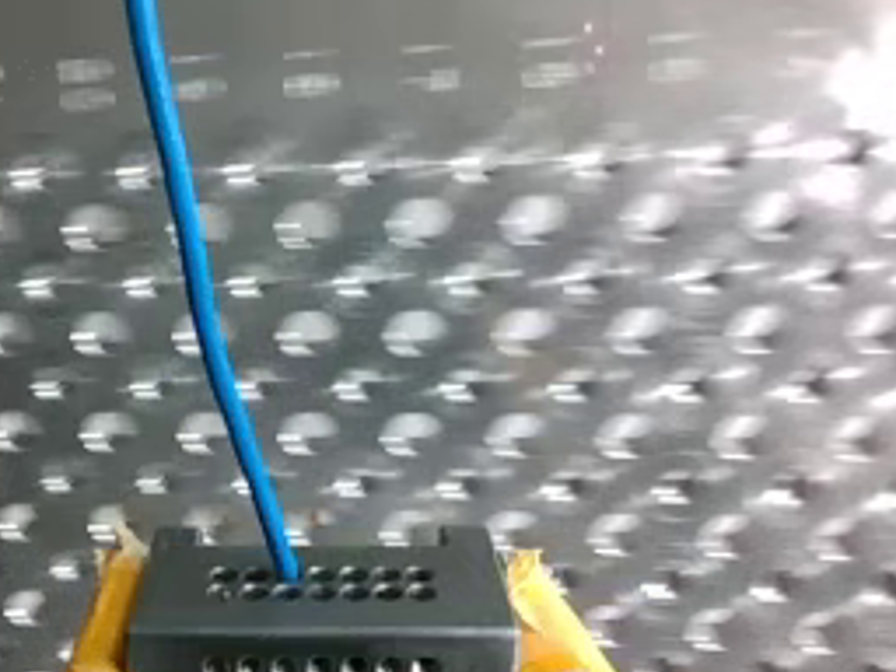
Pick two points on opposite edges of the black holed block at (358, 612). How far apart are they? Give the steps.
Physical size ~ 4.1 cm
Edges: (131, 612), (512, 612)
Apparent size = 512 - 131 = 381 px
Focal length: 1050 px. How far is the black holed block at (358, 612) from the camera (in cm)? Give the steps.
Distance = focal length * physical size / apparent size = 1050 * 4.1 / 381 = 11.3 cm
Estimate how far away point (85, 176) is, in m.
0.192
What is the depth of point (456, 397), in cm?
19.7
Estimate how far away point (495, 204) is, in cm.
18.4
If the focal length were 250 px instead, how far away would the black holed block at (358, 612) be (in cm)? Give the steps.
Distance = focal length * physical size / apparent size = 250 * 4.1 / 381 = 2.7 cm
